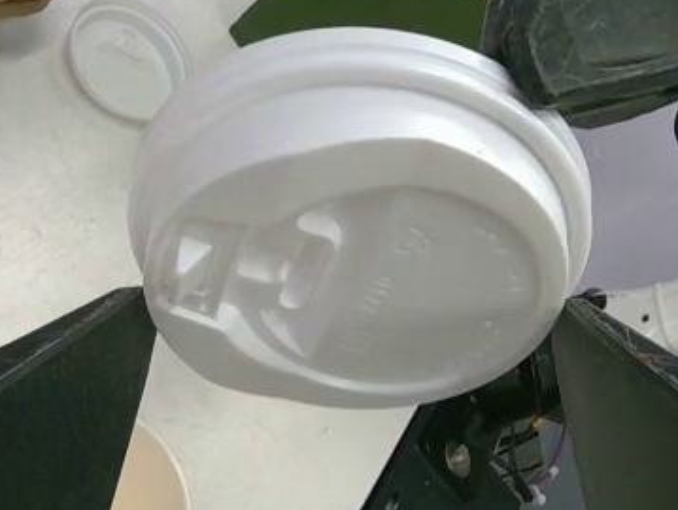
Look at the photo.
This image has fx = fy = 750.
**Question:** Compare the depth of the point at (431,486) and the point at (643,153). Which is farther?
**Answer:** The point at (643,153)

**Question:** what is distance of the point at (556,299) to the camera
**Answer:** 5.6 inches

**Question:** From where this photo was taken, how far away is the point at (627,371)?
**Answer:** 4.1 inches

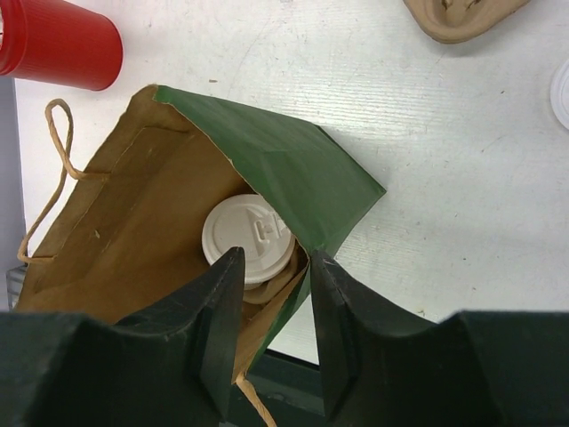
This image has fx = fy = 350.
**Question:** Compare the depth of the point at (97,237) and the point at (508,69). Which is farther?
**Answer:** The point at (508,69)

**Question:** what is distance of the point at (525,299) to the camera
**Answer:** 13.8 inches

**Question:** From where this photo was taken, how far away is the point at (382,209)?
**Answer:** 15.4 inches

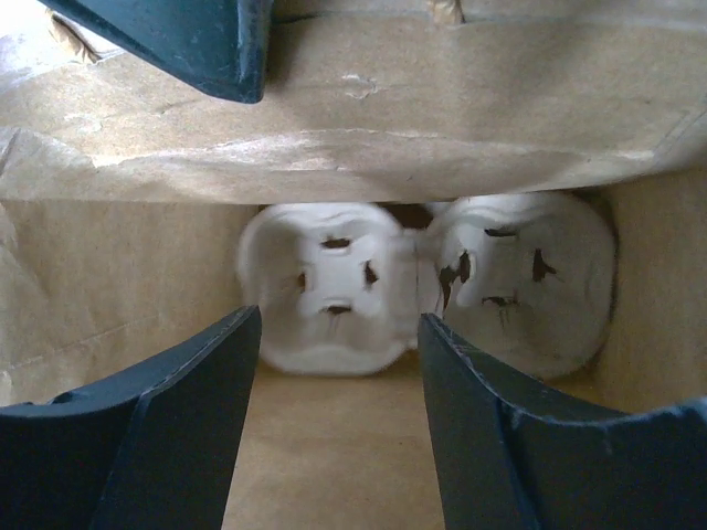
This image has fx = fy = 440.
**Question:** Compare the depth of the point at (639,462) and the point at (236,441). Which is farther?
**Answer:** The point at (236,441)

**Question:** what is distance of the point at (204,89) to the camera
**Answer:** 3.2 inches

**Question:** From where this photo was taken, how far away is the point at (630,464)?
**Answer:** 1.6 inches

